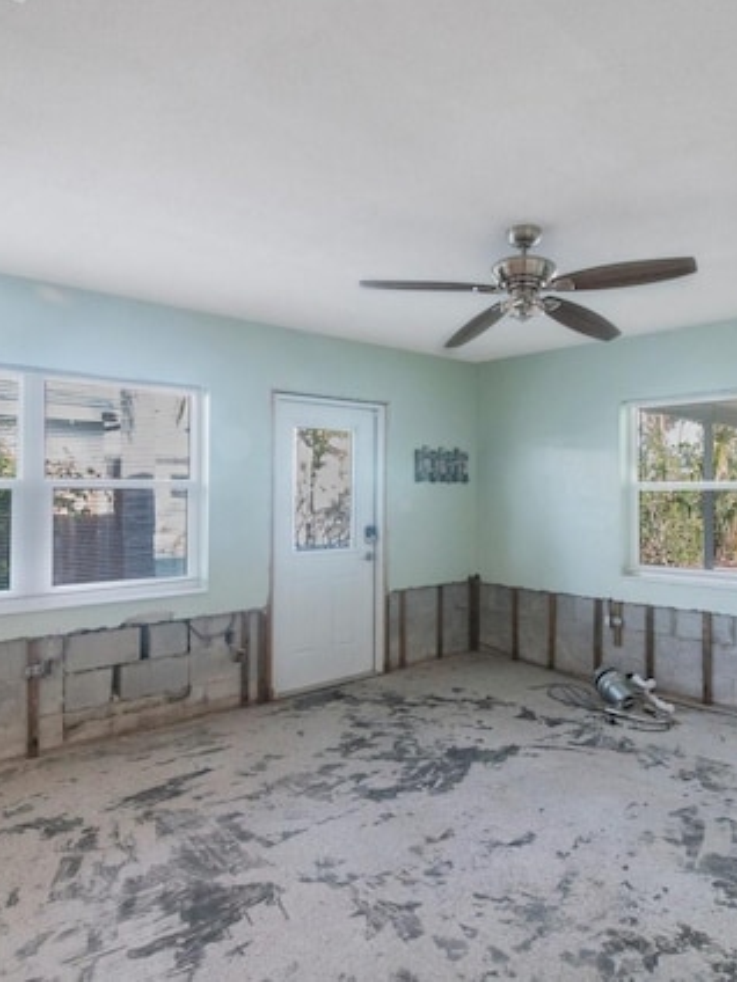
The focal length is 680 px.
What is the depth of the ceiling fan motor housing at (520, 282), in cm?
288.1
